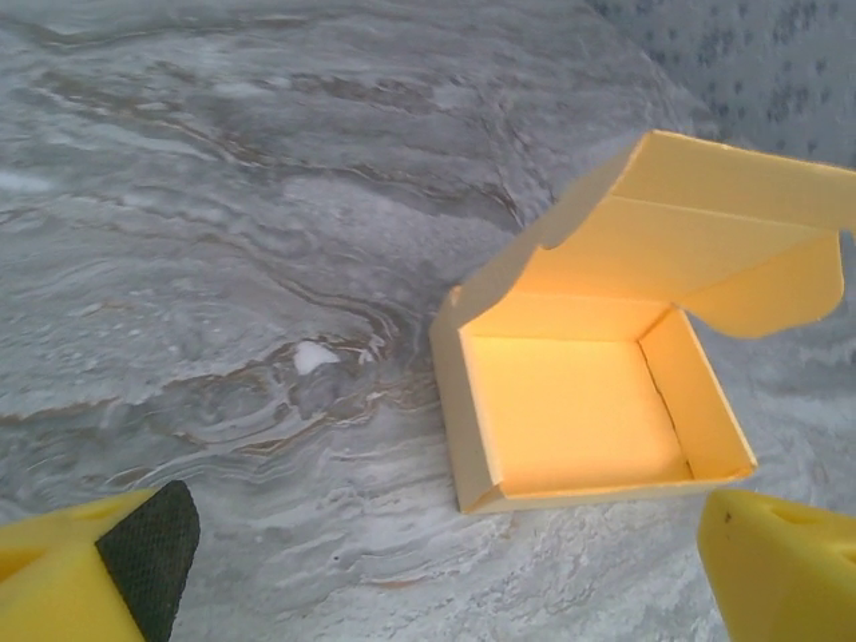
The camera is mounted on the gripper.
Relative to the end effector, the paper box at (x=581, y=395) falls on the right.
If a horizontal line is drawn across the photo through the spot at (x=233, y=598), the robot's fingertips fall above it.
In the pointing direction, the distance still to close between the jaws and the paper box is 19.0 centimeters.
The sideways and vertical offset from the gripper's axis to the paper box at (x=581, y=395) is 8.2 centimeters right and 9.9 centimeters down.
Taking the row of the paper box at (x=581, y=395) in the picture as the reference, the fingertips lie below it.
